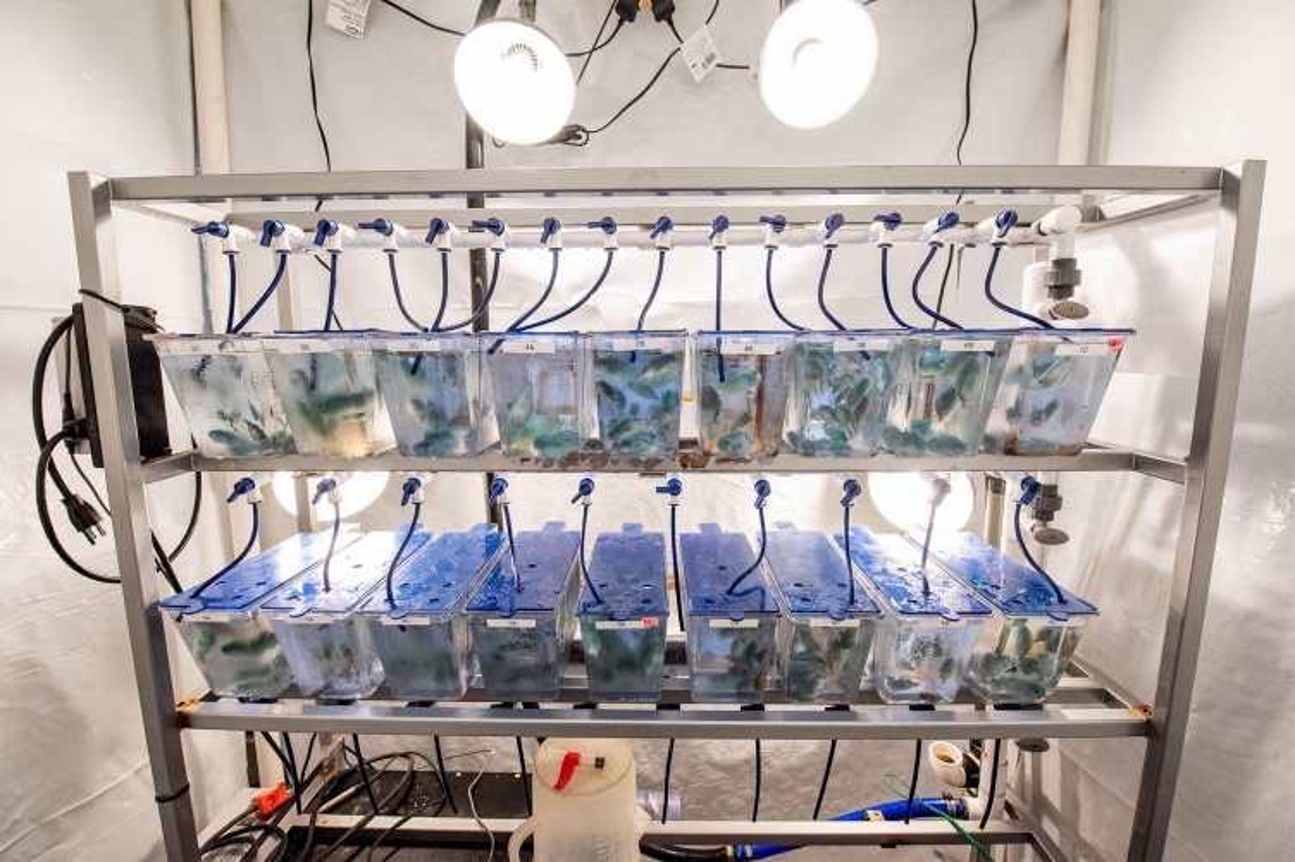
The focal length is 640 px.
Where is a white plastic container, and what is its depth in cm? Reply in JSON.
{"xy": [336, 618], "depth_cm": 88.8}
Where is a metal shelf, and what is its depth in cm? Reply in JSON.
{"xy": [703, 465], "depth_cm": 87.4}
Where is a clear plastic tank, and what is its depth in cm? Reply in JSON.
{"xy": [241, 620], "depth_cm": 91.1}
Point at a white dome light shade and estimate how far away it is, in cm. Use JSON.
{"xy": [514, 81], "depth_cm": 93.8}
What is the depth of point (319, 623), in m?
0.900
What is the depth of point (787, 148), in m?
1.311
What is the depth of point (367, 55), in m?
1.293
